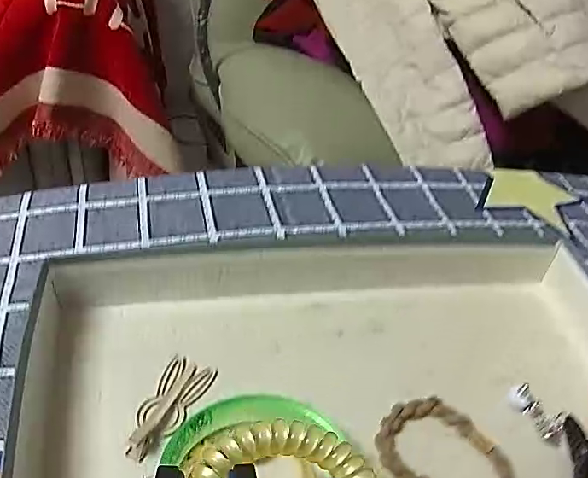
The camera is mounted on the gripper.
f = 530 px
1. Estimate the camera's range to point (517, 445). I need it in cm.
21.3
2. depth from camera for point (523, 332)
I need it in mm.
276
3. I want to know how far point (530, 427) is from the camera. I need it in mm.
222
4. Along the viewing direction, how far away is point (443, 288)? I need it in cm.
29.4
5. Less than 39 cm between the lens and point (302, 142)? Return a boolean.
False
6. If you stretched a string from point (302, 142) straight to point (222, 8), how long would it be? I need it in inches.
20.4
